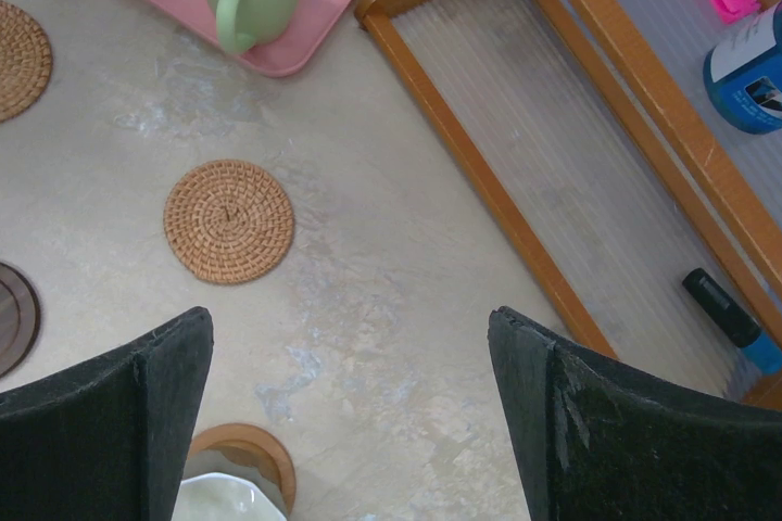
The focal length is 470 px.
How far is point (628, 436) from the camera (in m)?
0.074
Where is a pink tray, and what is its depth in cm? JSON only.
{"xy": [277, 59], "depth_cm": 39.6}
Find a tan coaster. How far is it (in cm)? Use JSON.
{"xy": [229, 219], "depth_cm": 36.7}
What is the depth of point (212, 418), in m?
0.342
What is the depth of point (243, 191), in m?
0.372
